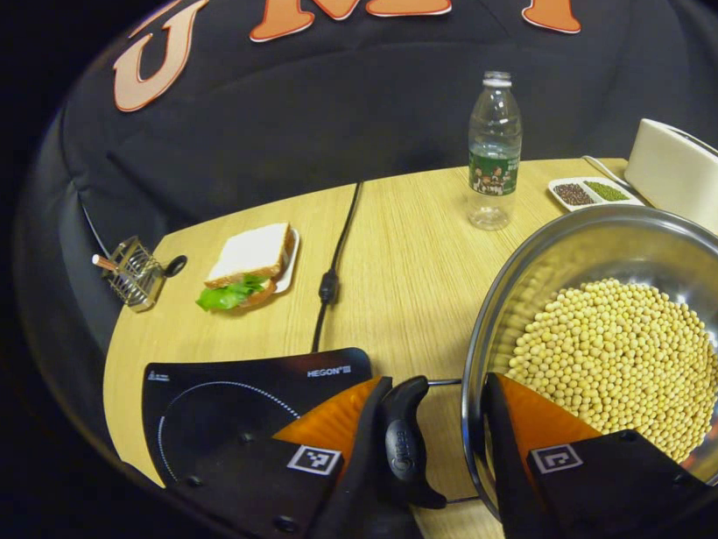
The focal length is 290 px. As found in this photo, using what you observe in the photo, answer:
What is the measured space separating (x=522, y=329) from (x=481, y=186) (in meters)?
0.211

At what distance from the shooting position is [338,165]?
51.5 centimetres

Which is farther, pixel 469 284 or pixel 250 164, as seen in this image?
pixel 250 164

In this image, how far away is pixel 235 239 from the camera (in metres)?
0.386

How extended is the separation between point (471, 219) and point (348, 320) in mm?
212

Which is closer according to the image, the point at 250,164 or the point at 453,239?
the point at 453,239

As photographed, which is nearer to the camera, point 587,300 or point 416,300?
point 587,300

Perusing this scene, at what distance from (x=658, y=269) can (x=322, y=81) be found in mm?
561

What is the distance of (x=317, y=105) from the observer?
16.69 inches

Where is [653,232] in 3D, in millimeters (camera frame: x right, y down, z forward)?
(221, -30, 122)

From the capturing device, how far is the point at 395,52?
1.080ft

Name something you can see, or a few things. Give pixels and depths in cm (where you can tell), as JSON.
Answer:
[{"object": "soybeans", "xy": [617, 360], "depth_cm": 12.1}, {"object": "cooktop", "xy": [240, 395], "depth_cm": 18.9}, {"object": "small wire rack", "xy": [133, 271]}, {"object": "water bottle", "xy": [493, 154]}, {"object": "sandwich", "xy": [245, 268], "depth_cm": 31.9}, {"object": "pot", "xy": [626, 246], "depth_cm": 14.2}]

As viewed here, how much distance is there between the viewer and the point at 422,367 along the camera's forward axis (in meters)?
0.221

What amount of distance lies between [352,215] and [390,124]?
0.208 metres

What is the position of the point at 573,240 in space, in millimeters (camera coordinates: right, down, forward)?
(142, -21, 146)

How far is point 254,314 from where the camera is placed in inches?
12.35

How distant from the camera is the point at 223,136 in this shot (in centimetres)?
47.7

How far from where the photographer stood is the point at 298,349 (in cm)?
26.5
